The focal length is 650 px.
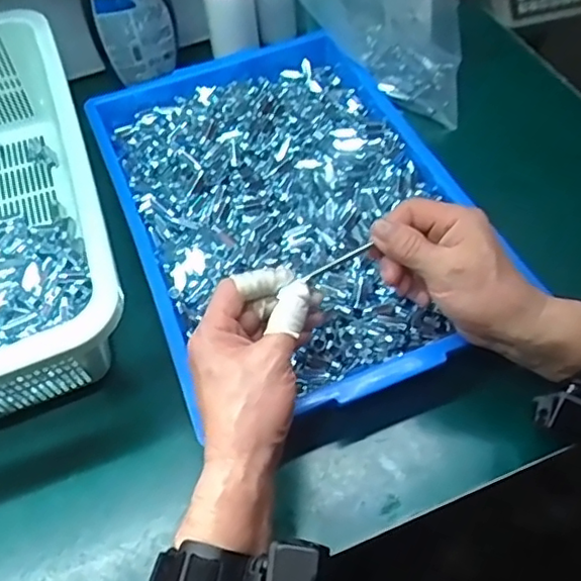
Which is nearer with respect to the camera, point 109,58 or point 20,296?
point 20,296

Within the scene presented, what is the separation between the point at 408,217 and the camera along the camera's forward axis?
0.470 metres

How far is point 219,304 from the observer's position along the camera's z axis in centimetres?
43.3

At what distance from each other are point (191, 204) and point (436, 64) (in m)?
0.334

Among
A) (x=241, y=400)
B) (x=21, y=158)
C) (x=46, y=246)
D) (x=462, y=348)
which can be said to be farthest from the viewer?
(x=21, y=158)

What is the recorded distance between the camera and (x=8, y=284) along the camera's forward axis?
54.7cm

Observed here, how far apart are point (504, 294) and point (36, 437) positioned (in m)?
0.376

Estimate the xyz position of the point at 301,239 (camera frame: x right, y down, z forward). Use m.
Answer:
(0.010, -0.045, 0.571)

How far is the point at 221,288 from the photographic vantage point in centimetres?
44.2

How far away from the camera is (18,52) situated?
669 millimetres

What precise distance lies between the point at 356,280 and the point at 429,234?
10.7cm

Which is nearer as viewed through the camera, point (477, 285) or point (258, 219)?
point (477, 285)

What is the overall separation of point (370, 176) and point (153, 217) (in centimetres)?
20.9

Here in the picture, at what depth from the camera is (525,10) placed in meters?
1.135

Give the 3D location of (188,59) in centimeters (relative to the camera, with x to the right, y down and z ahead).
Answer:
(-13.6, -30.7, 86.2)

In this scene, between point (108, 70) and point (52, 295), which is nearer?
point (52, 295)

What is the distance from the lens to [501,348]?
458mm

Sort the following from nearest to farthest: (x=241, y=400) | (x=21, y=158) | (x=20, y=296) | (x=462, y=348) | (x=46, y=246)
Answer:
(x=241, y=400) → (x=462, y=348) → (x=20, y=296) → (x=46, y=246) → (x=21, y=158)

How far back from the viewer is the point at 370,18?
727 mm

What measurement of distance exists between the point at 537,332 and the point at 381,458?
0.150 m

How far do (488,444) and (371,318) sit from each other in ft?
0.436

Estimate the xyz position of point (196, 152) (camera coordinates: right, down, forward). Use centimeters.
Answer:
(-8.7, -12.8, 60.2)

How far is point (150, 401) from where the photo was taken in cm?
51.9
